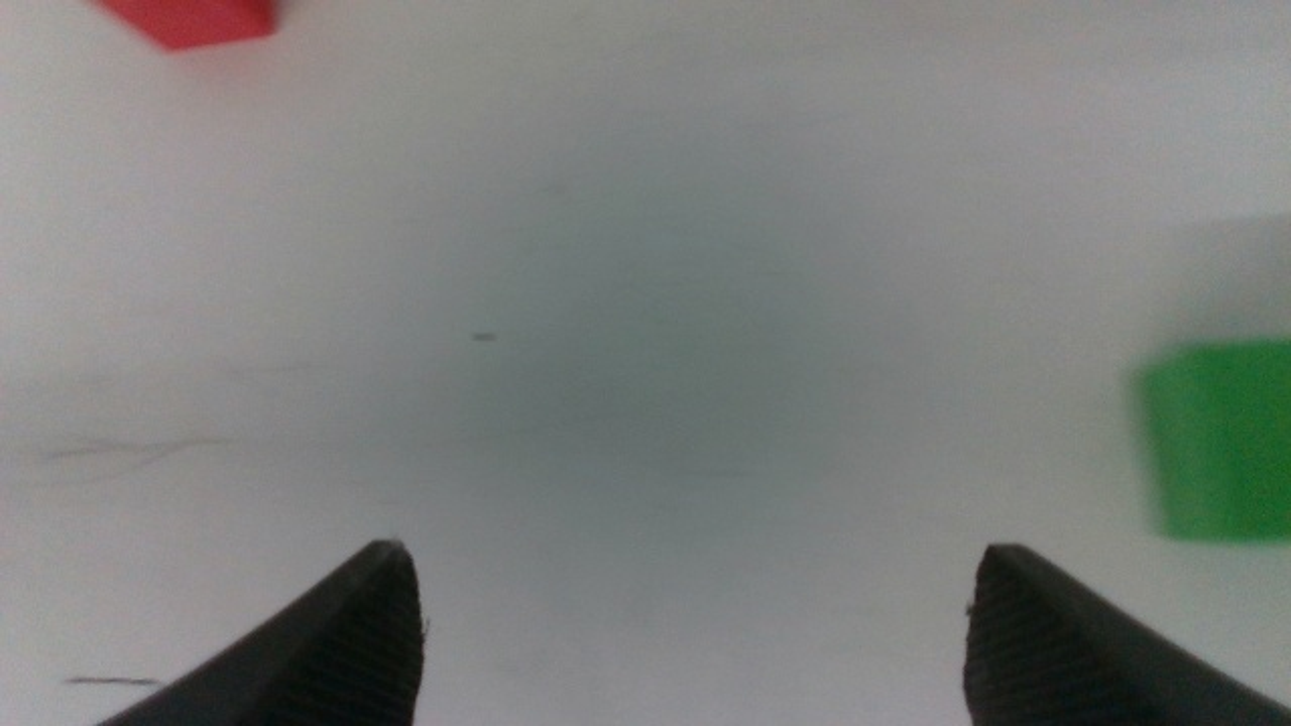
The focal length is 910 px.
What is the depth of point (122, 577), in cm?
33.8
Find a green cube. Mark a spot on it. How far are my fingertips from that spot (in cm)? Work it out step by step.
Where the fingertips would meet: at (688, 613), depth ≈ 11.9 cm
Green cube: at (1221, 438), depth ≈ 22.2 cm
Forward = object depth − fingertip depth = 22.2 − 11.9 = 10.3 cm
Right of the fingertips ≈ 13.6 cm
Down from the fingertips ≈ -1.5 cm
Straight-line distance = √(forward² + right² + down²) = √(10.3² + 13.6² + (-1.5)²) = 17.1 cm
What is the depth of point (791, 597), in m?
0.286
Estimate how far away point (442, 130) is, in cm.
34.3
